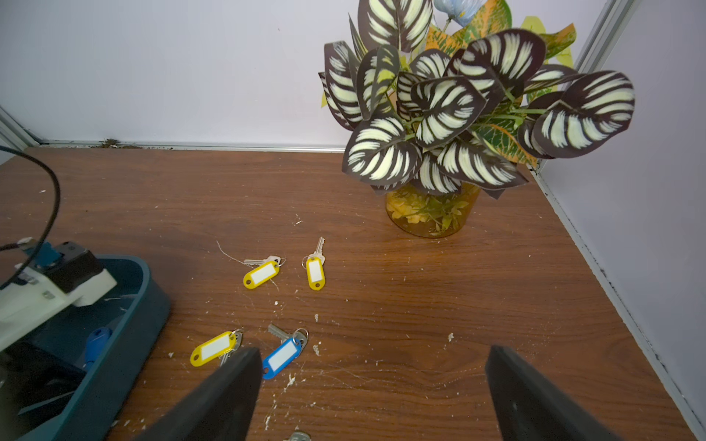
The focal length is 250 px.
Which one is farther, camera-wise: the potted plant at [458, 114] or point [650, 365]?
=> Point [650, 365].
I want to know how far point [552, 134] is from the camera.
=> About 202 millimeters.
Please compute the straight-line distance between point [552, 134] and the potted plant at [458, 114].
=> About 92 millimeters.
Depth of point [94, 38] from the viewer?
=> About 456 millimeters.
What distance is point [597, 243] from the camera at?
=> About 423 millimeters.
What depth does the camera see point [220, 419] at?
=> About 73 millimeters.
